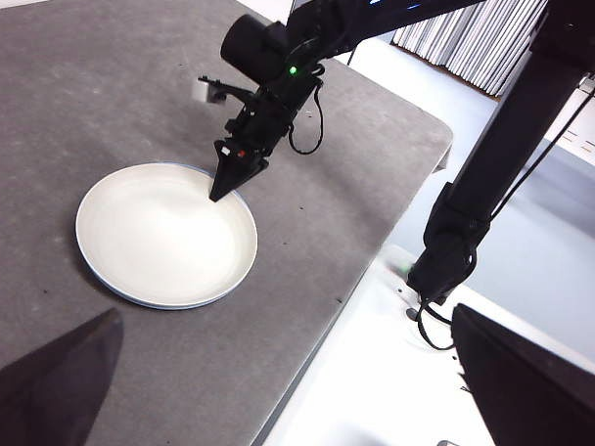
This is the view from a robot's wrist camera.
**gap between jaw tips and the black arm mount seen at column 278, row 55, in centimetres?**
43.0cm

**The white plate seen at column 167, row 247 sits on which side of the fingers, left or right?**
Left

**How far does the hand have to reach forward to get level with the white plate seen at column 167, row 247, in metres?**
0.377m

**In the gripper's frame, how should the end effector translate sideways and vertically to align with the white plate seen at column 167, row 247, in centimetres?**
14.6cm left, 15.6cm down

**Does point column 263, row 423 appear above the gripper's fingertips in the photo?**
No

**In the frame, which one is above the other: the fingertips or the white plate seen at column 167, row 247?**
The white plate seen at column 167, row 247

